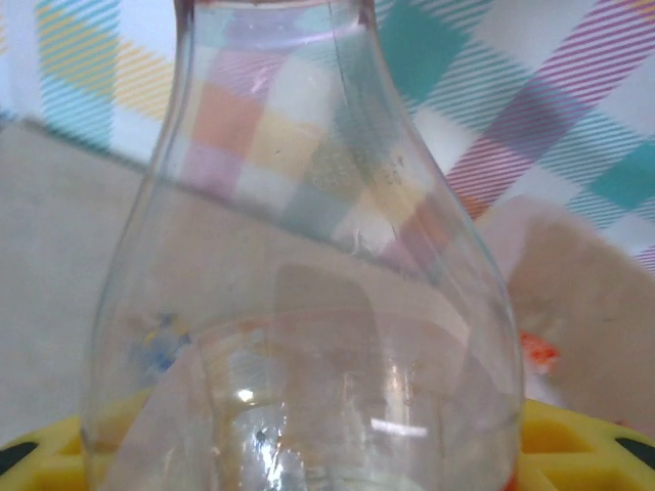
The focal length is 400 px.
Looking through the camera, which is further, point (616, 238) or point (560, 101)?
point (616, 238)

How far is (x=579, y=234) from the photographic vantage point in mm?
338

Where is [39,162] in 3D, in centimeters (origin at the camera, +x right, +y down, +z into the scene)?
(-35.8, -10.8, 50.5)

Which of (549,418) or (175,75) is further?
(175,75)

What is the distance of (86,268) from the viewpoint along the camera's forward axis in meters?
0.448

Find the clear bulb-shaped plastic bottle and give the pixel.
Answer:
[307,307]

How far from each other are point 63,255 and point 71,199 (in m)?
0.084

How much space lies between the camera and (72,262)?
445mm

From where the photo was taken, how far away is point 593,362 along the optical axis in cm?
38.7

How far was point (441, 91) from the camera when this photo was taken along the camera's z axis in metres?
0.464

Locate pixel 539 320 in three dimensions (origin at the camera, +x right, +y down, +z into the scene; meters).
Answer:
(0.223, 0.075, 0.407)

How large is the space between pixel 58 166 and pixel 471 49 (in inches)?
20.38

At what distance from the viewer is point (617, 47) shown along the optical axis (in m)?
0.412

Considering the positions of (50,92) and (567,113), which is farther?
(50,92)

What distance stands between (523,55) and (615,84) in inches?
4.40

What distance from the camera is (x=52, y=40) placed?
46.1 centimetres

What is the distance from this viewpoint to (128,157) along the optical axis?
1.869 feet

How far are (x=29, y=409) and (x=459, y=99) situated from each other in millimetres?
538
